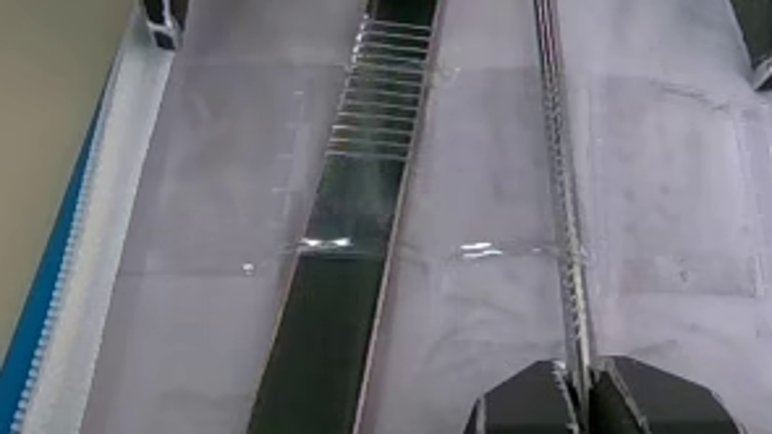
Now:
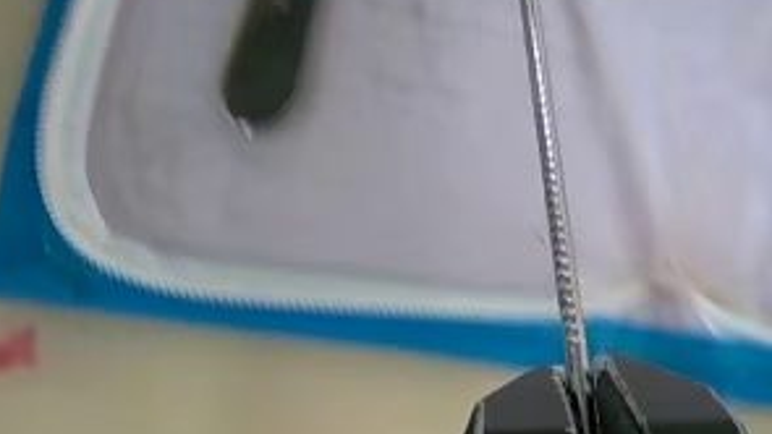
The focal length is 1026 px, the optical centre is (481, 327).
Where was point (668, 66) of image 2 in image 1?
out of view
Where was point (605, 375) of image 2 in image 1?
on the gripper
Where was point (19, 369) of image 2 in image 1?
out of view
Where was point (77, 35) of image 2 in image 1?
out of view
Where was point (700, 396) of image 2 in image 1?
on the gripper
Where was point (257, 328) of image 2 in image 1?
out of view
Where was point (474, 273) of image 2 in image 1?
out of view
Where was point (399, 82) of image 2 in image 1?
out of view
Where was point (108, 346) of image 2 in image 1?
out of view
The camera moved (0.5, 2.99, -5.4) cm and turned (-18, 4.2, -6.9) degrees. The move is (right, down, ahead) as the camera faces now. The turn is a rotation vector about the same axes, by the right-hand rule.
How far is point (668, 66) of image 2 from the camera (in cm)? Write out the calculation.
Same point in image 1: out of view, so can't triangulate
Estimated depth ~ 16.1 cm
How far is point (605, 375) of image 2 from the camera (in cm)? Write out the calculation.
Same point in image 1: it moves with the camera, so can't triangulate
Estimated depth ~ 9.4 cm
